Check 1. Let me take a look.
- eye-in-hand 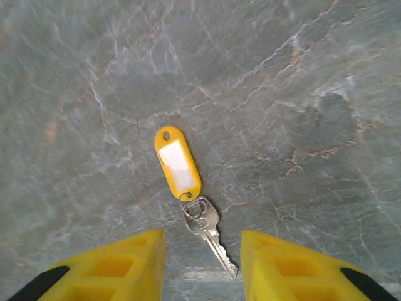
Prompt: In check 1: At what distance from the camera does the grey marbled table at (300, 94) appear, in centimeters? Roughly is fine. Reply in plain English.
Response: It's roughly 12 cm from the lens.

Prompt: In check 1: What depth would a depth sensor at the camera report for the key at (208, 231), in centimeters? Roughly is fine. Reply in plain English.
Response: Looks like 15 cm.

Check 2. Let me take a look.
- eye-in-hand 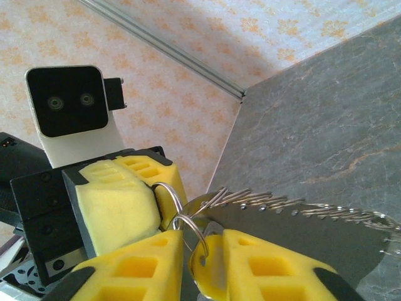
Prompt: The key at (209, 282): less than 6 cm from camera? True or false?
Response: False.

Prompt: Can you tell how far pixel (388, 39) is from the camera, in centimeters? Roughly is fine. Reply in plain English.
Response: That's 42 cm.

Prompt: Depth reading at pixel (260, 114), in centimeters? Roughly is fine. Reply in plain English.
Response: It's 69 cm away.

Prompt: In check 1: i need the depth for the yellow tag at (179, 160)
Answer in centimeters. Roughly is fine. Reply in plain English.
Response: It's 15 cm away.

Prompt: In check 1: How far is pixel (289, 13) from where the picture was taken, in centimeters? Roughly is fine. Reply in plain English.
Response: 12 cm.

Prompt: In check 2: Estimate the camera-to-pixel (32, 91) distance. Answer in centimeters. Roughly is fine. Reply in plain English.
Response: Looks like 14 cm.

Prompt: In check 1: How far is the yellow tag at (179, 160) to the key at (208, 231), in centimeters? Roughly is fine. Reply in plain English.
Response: That's roughly 5 cm.

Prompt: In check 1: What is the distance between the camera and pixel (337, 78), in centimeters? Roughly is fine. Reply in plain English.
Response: That's 11 cm.

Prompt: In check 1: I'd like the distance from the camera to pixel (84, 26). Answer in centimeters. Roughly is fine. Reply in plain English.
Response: About 18 cm.

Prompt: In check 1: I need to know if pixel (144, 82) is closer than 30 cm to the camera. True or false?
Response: True.

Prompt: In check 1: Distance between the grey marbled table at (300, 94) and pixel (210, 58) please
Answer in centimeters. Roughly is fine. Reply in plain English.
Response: Approximately 5 cm.

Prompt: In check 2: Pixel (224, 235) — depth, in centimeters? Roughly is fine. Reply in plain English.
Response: Depth: 8 cm.

